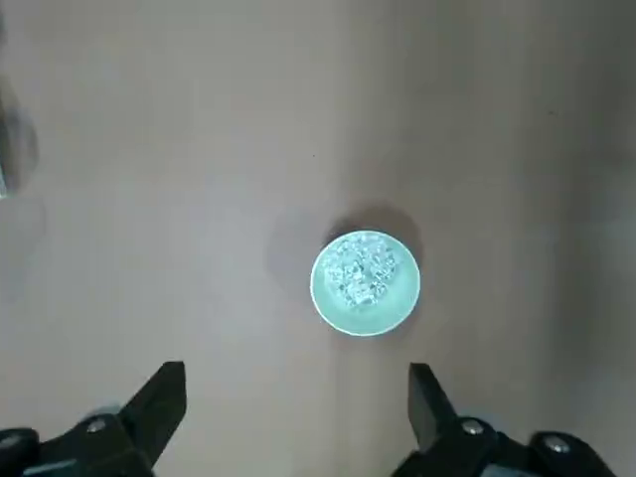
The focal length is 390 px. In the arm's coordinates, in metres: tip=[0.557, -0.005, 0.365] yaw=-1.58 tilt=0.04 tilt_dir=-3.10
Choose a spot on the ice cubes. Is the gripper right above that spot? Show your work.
Ice cubes: at (359, 269)
Spot straight below the gripper: (317, 236)
Gap right in the picture ≈ 0.054 m
Gap up in the picture ≈ -0.044 m
Picture right, in the arm's axes = (cos(yaw), sin(yaw)) = (cos(-1.58), sin(-1.58)) = (-0.009, -1.000)
Picture up, in the arm's axes = (-sin(yaw), cos(yaw)) = (1.000, -0.009)
Move = gap right · picture right + gap up · picture up = 0.054 · (-0.009, -1.000) + (-0.044) · (1.000, -0.009) = (-0.044, -0.054) m
Target = tip + move = (0.557, -0.005) + (-0.044, -0.054) = (0.513, -0.059) m
Distance to move = √((-0.044)² + (-0.054)²) = 0.070 m
Lined up (within 0.02 m)? 0.070 ≥ 0.02, so no
